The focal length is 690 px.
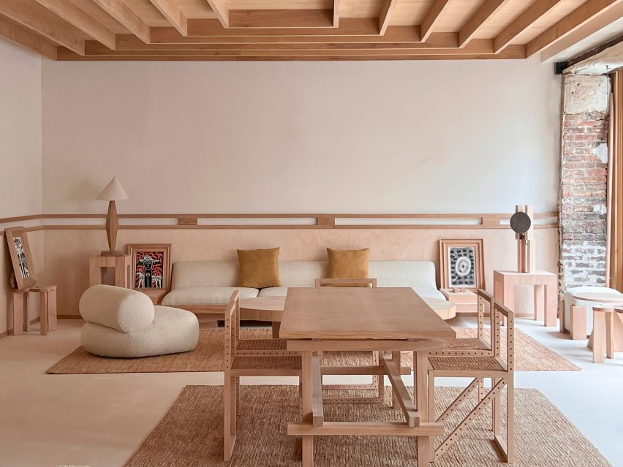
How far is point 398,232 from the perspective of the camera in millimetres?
8031

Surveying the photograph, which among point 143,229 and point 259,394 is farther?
point 143,229

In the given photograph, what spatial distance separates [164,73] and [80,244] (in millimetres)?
2207

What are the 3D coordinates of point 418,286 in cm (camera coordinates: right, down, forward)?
(118, 59, 759)

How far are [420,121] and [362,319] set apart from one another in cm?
482

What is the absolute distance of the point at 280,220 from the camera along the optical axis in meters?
8.04

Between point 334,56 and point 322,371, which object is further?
point 334,56

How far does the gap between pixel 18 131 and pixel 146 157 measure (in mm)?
1384

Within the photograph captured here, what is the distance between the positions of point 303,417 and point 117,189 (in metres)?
4.72

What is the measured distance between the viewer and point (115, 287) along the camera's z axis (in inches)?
243

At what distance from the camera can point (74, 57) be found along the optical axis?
308 inches

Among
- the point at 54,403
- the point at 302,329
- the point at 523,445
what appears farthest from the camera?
the point at 54,403

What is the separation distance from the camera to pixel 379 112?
7.98 m

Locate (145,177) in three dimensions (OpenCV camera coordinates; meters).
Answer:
(-1.92, -0.65, 7.98)

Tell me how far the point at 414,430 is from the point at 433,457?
16.2 inches

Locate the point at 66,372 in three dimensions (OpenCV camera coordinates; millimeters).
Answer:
(-2003, 1138, 5629)

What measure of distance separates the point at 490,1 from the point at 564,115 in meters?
2.48

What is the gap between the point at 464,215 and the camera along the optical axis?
26.2 ft

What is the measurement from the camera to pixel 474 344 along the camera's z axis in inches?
167

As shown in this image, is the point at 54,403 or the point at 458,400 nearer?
the point at 458,400

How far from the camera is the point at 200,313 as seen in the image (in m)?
7.14

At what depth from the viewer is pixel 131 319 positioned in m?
5.90

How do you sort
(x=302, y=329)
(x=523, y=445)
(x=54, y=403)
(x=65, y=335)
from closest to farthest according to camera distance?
(x=302, y=329) → (x=523, y=445) → (x=54, y=403) → (x=65, y=335)
